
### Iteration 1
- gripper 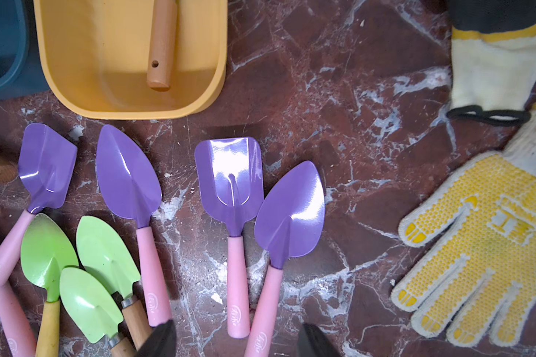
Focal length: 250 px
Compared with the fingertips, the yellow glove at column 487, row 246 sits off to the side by 0.25 m to the right.

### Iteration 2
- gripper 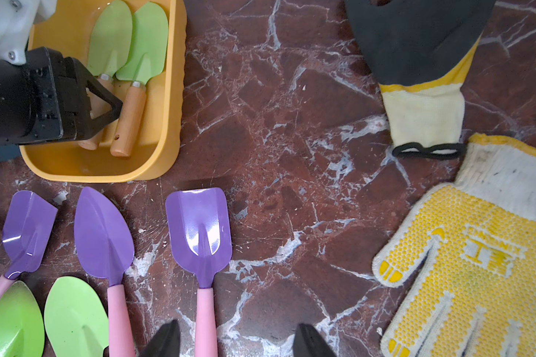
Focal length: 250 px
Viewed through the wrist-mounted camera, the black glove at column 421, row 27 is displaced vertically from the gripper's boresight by 0.11 m up.
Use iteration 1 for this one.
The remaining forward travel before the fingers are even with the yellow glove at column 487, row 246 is 0.14 m.
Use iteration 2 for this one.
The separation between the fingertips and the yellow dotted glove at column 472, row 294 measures 0.26 m.
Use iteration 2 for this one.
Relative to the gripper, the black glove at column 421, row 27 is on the right.
